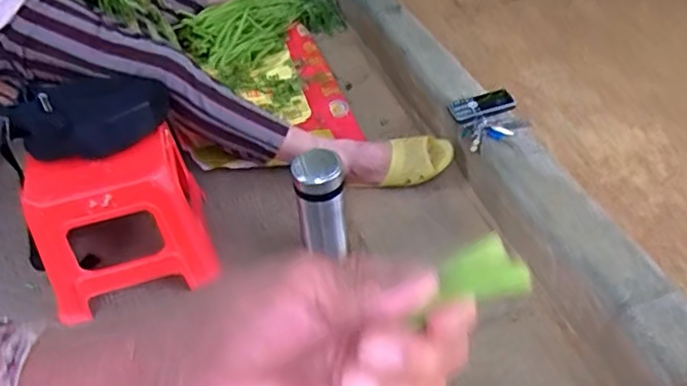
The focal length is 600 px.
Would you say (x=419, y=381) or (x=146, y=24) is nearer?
(x=419, y=381)

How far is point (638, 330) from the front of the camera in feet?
2.562

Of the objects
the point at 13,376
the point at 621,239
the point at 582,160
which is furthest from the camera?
the point at 582,160

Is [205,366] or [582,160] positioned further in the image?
[582,160]

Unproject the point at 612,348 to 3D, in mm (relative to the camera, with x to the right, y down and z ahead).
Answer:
(382, 221, 852)

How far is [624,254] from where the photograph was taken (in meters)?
0.851

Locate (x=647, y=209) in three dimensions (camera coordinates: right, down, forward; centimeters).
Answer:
(51.1, 2.8, 100.9)

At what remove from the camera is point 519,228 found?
0.996 metres

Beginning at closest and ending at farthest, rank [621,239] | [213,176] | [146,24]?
[621,239] < [213,176] < [146,24]

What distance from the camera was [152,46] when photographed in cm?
116.1

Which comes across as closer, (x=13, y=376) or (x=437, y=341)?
(x=437, y=341)

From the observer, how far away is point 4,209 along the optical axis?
1.266 meters

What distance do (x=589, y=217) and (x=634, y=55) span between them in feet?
2.004

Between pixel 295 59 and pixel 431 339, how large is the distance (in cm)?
140.5

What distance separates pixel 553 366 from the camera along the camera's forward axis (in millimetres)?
894

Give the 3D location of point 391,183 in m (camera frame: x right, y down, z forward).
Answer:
(0.095, -0.018, 1.176)

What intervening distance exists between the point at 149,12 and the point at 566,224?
1089 mm

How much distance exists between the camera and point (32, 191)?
1.031m

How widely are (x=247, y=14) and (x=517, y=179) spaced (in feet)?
2.902

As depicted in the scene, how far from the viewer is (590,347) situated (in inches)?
34.23

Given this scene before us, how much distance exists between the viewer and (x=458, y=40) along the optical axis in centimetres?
146.8

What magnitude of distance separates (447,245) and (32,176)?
0.734 metres

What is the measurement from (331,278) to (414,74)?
114.3 centimetres
